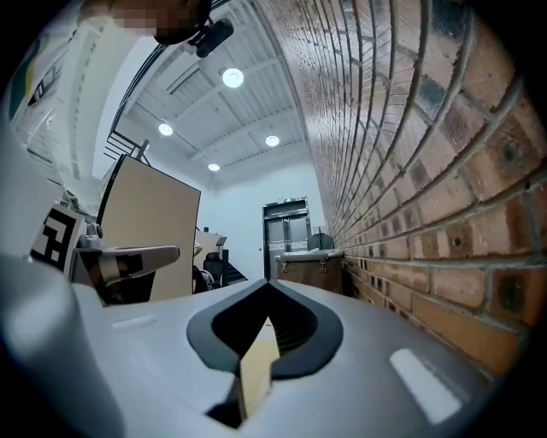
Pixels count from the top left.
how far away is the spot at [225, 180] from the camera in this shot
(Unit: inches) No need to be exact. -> The depth is 246 inches.
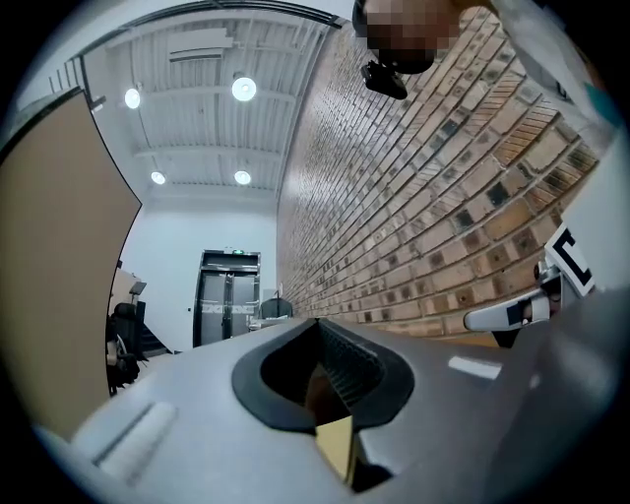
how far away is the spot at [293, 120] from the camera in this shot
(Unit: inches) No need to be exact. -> The depth is 119 inches.
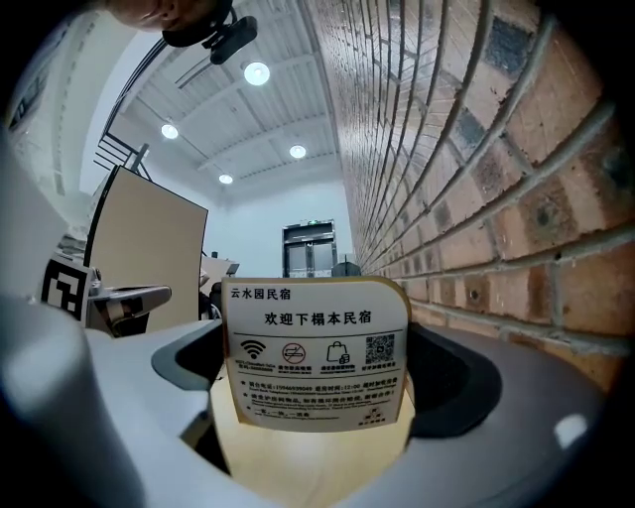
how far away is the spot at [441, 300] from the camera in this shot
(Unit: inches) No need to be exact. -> The depth is 8 inches.
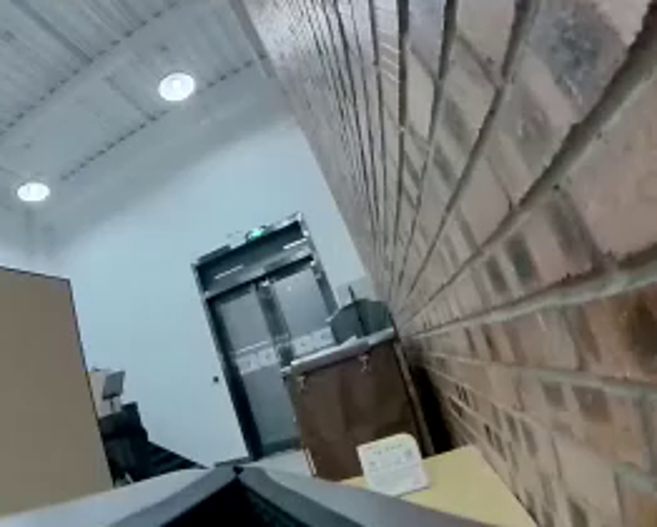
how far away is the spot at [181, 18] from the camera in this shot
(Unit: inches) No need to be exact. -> The depth is 163 inches.
